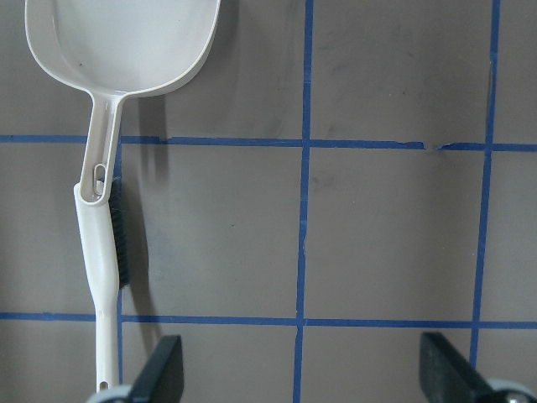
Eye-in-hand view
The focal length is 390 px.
**The brush handle at (94, 217) — how far ahead of the fingertips along the approach axis?**
Around 30.1 cm

**Where do I need to move, side to side and up and down, to be pointing at the brush handle at (94, 217)?**
22.1 cm to the left and 1.1 cm up

